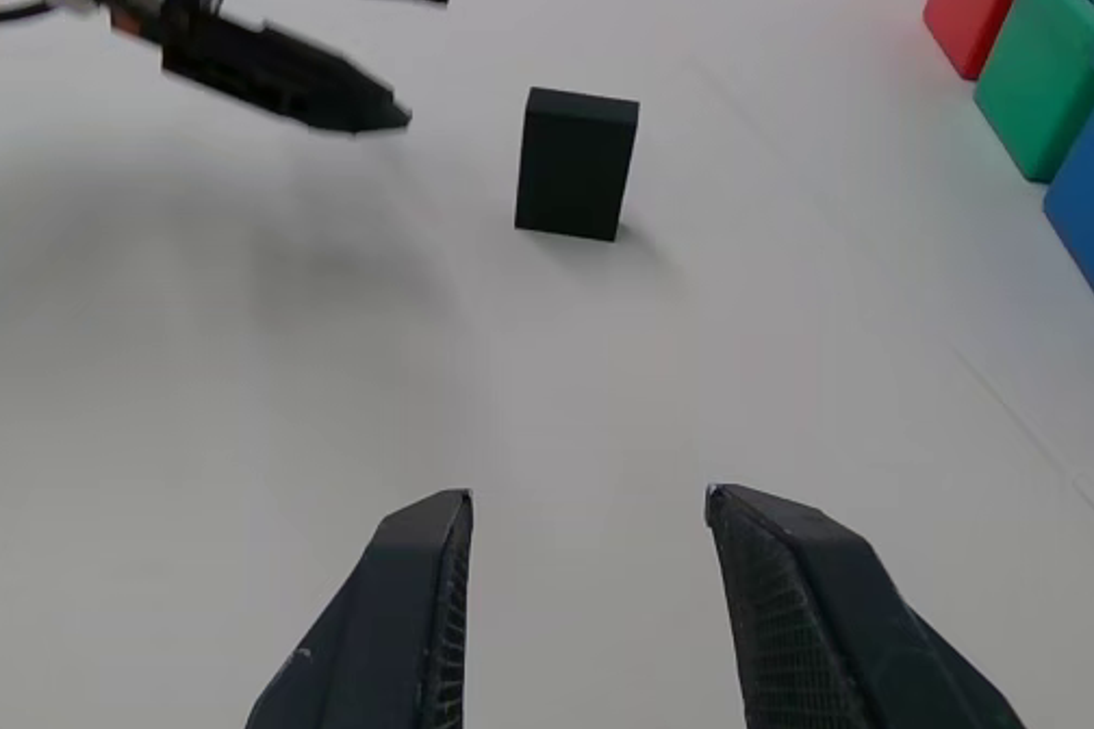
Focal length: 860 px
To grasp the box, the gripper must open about 4.2 cm.
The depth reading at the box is 33.8 cm.
